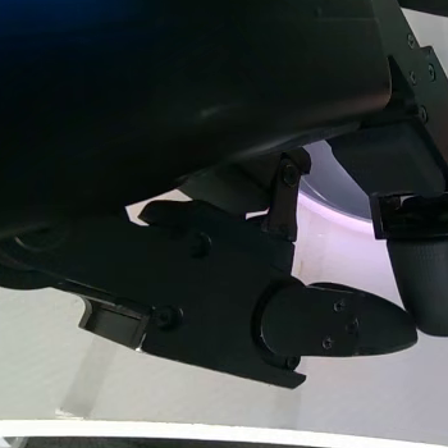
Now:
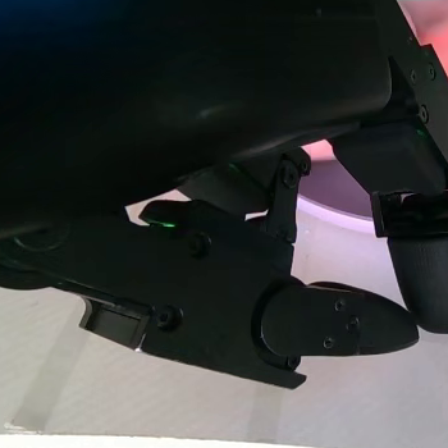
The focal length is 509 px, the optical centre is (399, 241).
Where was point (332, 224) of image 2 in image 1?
[343, 229]
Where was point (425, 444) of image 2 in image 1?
[432, 432]
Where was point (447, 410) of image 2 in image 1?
out of view
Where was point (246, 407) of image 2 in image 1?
[269, 397]
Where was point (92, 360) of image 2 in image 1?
[128, 354]
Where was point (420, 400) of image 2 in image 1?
[427, 391]
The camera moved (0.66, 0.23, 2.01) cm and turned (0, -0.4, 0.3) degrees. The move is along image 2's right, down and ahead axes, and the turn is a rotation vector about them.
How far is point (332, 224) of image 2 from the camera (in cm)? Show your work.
Same point in image 1: (343, 229)
Lens distortion: small
Corrected for the turn = (343, 229) rotated by (0, 0.4, -0.3) degrees = (347, 229)
Parallax in x = 347 - 332 = 15 px
Pixels from centre = 347 - 399 = -52 px
Depth = (focal length * move right - pixels from centre * move ahead) / parallax = (509 * 0.66 - (-52) * 2.01) / 15 = (335.94 - (-104.52)) / 15 = 440.46 / 15 = 29.4 cm
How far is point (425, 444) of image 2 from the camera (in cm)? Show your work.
Same point in image 1: (432, 432)
Lens distortion: small
Corrected for the turn = (432, 432) rotated by (0, 0.4, -0.3) degrees = (437, 432)
Parallax in x = 437 - 425 = 12 px
Pixels from centre = 437 - 399 = 38 px
Depth = (focal length * move right - pixels from centre * move ahead) / parallax = (509 * 0.66 - 38 * 2.01) / 12 = (335.94 - 76.38) / 12 = 259.56 / 12 = 21.6 cm
